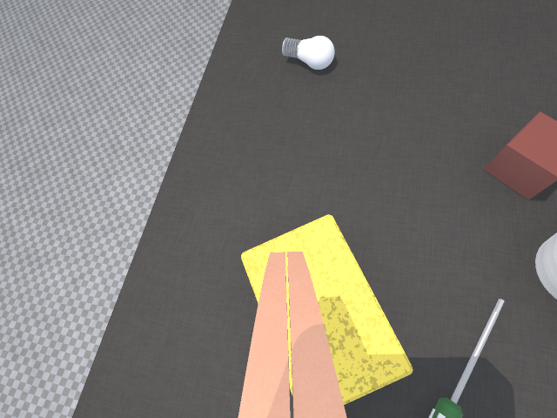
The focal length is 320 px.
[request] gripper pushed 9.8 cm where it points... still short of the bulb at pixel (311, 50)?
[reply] yep
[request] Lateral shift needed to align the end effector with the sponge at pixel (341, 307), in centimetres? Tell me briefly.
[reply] 3.7 cm to the right.
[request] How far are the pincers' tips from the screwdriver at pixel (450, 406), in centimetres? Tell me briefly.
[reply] Around 15.0 cm, I'd say.
